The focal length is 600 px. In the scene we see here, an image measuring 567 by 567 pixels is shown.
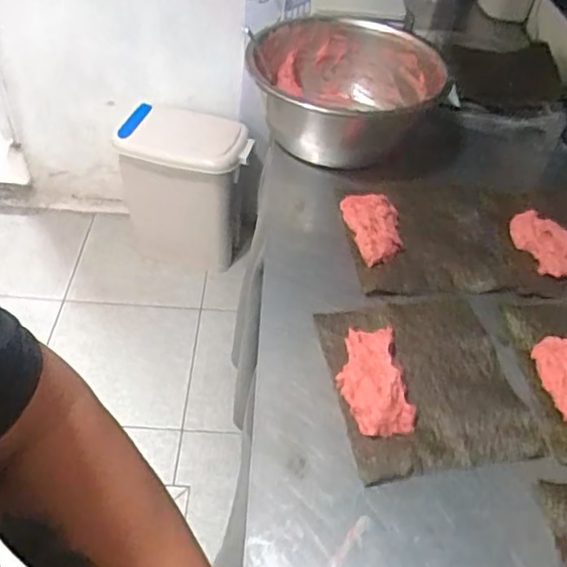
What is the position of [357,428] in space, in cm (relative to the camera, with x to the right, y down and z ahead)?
(7.2, 14.0, 58.4)

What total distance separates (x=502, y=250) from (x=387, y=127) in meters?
0.24

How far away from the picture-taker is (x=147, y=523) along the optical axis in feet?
1.17

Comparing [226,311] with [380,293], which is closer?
[380,293]

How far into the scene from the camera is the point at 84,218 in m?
1.89

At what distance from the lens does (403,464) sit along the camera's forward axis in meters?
0.56

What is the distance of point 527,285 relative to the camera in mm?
725

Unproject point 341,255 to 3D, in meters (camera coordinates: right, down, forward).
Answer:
(0.073, -0.036, 0.767)

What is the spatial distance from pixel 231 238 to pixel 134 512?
1.47 meters

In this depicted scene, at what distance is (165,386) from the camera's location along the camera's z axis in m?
1.50

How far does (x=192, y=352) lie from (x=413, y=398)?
1.06m

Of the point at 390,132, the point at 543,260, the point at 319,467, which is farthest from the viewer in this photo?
the point at 390,132

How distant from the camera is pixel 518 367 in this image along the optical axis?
2.132ft

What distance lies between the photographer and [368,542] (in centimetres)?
50.8

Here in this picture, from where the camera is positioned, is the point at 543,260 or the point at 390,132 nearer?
the point at 543,260

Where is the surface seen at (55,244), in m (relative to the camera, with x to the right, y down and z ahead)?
(-0.696, -0.120, 1.839)

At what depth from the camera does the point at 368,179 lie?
0.86m

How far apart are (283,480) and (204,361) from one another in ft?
3.57

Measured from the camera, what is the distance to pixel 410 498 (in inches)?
21.23

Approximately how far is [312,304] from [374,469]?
20.0 cm

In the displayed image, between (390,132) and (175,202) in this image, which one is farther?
(175,202)

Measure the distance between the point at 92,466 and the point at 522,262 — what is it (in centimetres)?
59.4

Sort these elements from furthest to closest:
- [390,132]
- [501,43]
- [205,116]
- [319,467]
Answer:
1. [205,116]
2. [501,43]
3. [390,132]
4. [319,467]
